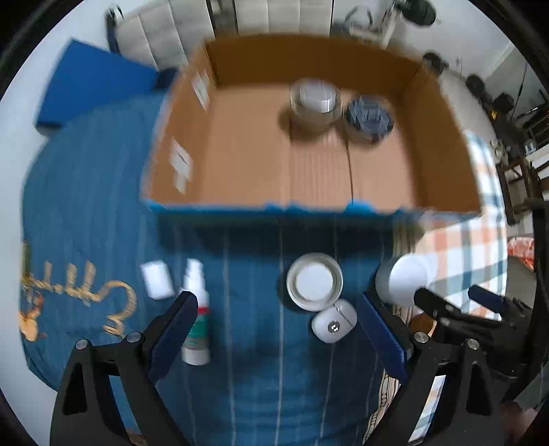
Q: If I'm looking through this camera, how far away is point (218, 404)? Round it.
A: 0.21 m
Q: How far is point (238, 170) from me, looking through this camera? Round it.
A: 0.25 m
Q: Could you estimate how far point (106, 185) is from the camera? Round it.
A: 0.25 m
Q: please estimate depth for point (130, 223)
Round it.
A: 0.25 m
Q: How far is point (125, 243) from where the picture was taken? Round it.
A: 0.24 m
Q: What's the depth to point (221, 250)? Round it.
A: 0.24 m
